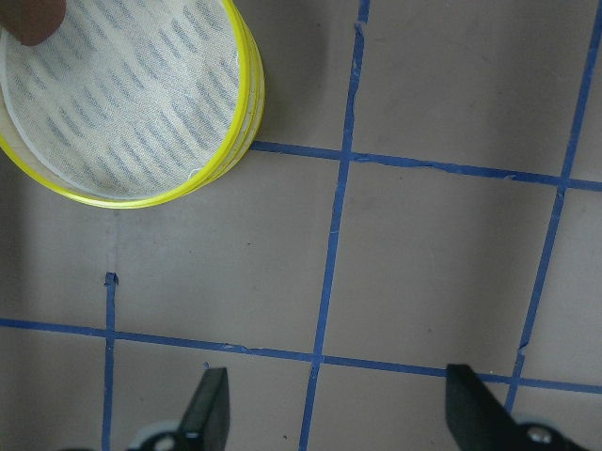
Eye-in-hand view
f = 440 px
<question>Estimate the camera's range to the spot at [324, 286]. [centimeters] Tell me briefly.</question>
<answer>Seen from the camera, the spot at [324, 286] lies at a depth of 49.8 cm.</answer>
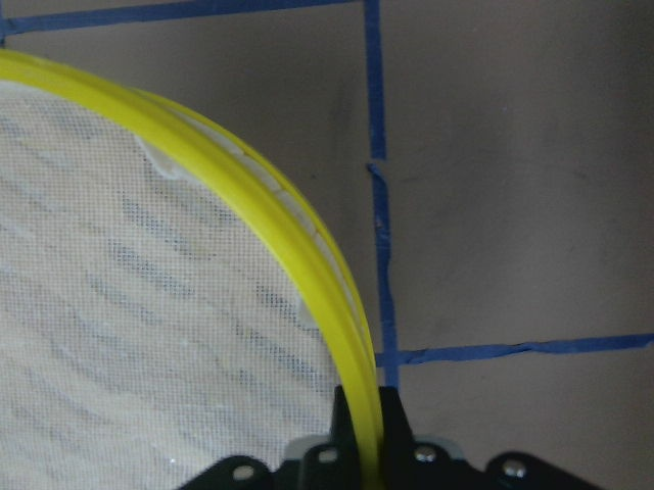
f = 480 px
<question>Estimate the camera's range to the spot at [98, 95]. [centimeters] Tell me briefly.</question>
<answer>Seen from the camera, the spot at [98, 95] lies at a depth of 10.2 cm.</answer>
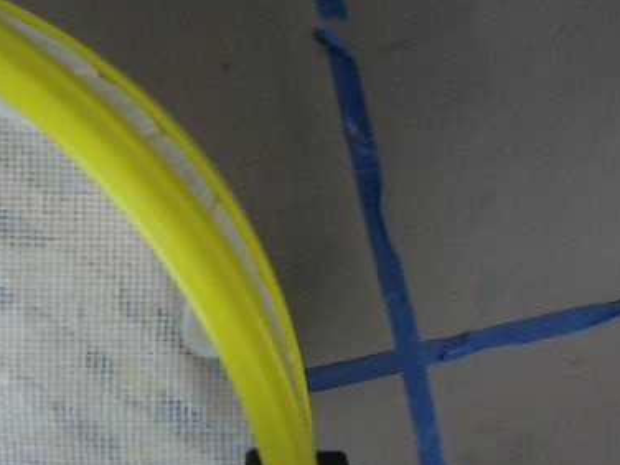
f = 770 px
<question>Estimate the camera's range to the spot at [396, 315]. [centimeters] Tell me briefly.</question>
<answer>Seen from the camera, the spot at [396, 315] lies at a depth of 30.6 cm.</answer>
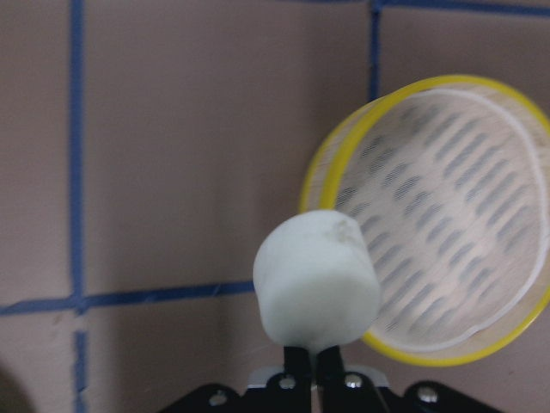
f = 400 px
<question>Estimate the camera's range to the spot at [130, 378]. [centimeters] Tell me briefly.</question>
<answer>Seen from the camera, the spot at [130, 378] lies at a depth of 33.4 cm.</answer>
